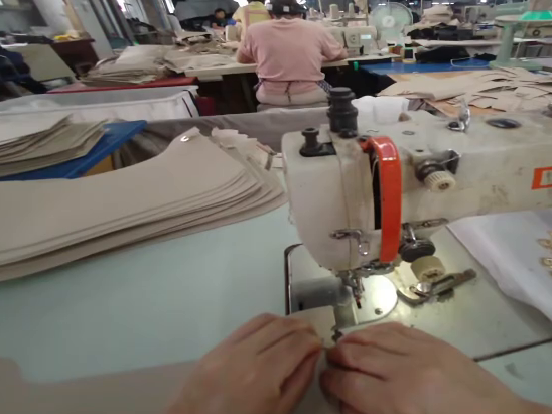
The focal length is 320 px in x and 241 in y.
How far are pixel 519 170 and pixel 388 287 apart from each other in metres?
0.210

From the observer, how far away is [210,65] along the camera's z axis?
1.722 metres

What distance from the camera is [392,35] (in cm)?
188.6

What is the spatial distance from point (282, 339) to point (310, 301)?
0.087m

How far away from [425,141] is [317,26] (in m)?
1.605

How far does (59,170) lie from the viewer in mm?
677

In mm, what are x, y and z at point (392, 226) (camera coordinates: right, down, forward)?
(57, 14, 159)

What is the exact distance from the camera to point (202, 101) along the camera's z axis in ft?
5.277

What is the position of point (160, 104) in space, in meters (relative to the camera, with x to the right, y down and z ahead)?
(-0.410, -0.497, 1.253)

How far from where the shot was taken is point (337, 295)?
33.7 centimetres

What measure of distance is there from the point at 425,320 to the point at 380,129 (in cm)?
22.8

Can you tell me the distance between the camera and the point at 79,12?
15.993 feet

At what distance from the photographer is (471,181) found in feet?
0.568

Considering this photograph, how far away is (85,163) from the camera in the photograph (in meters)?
0.690

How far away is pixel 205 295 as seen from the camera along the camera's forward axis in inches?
14.92

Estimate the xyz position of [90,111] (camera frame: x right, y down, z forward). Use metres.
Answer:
(-0.620, -0.446, 1.258)
